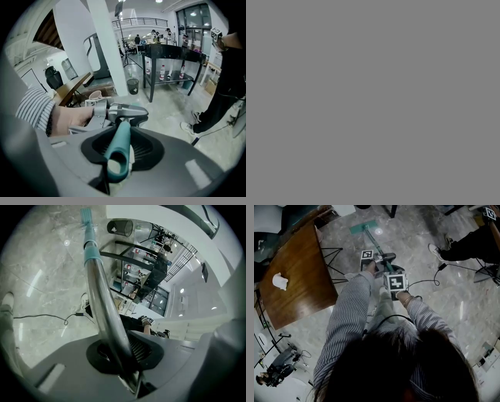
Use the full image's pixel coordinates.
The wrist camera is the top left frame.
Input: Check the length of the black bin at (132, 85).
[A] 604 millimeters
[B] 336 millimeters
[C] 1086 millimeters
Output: B
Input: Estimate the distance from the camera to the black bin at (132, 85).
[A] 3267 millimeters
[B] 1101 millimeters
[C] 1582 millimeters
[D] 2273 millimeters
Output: B
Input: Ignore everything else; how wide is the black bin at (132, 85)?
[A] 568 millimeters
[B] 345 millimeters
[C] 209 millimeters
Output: C
